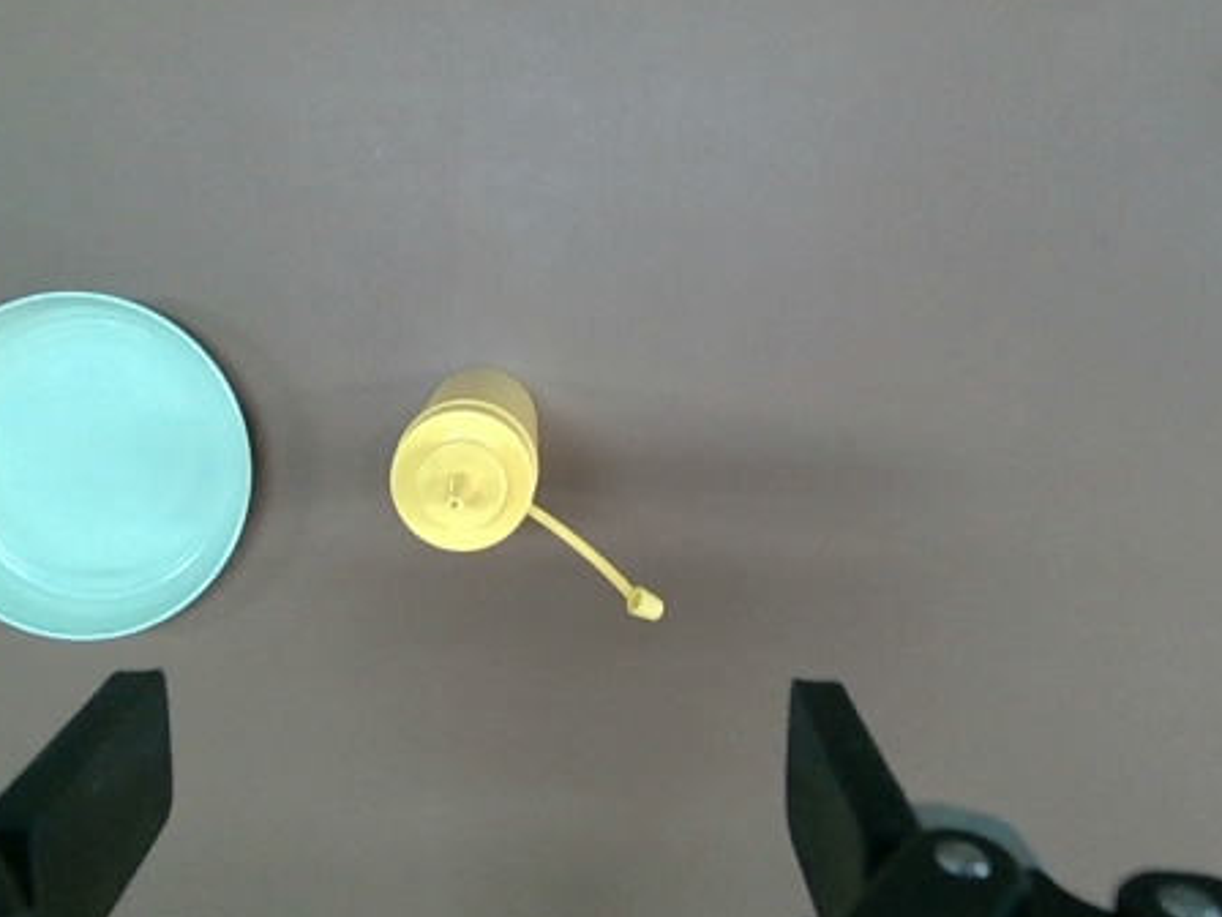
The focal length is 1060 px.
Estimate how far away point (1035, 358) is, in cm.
60.1
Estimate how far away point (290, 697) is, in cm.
62.2
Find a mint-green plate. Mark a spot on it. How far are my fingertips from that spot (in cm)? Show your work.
Where the fingertips would meet: pixel (488, 705), depth ≈ 16.4 cm
Mint-green plate: pixel (75, 438), depth ≈ 60.5 cm
Ahead = object depth - fingertip depth = 60.5 - 16.4 = 44.1 cm
Right of the fingertips ≈ -26.7 cm
Down from the fingertips ≈ 0.8 cm
Straight-line distance = √(ahead² + right² + down²) = √(44.1² + (-26.7)² + 0.8²) = 51.6 cm
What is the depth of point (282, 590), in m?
0.618
